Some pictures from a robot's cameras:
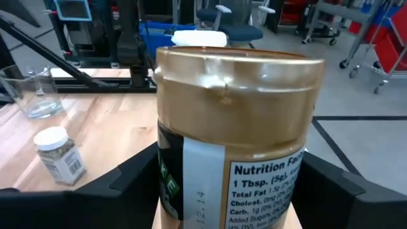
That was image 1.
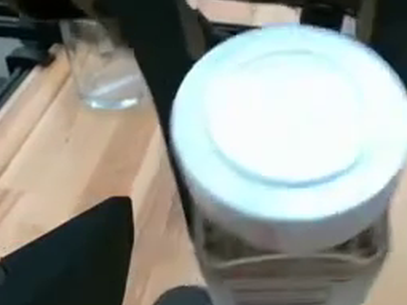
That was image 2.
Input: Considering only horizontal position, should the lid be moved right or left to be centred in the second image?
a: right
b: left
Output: b
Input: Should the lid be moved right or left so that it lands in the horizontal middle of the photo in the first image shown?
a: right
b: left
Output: a
